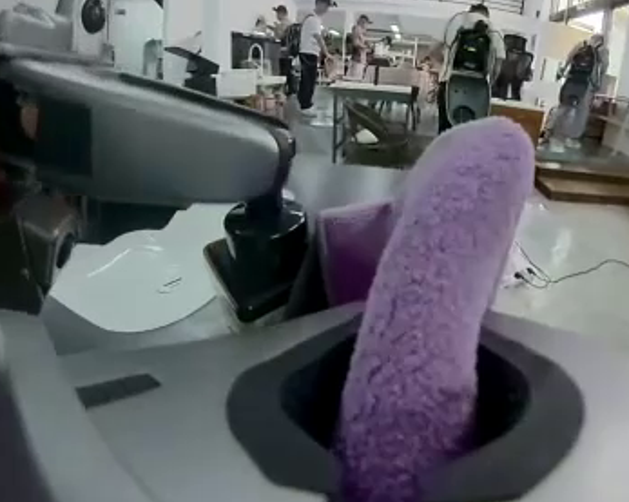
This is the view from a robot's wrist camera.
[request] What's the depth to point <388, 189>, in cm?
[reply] About 41.5 centimetres.
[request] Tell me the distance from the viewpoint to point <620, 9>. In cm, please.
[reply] About 136.2 centimetres.
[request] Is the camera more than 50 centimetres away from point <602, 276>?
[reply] Yes.
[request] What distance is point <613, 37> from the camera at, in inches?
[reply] About 69.0 inches.
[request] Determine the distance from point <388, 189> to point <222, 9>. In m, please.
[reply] About 3.235 metres.
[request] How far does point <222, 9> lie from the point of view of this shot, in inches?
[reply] About 89.7 inches.
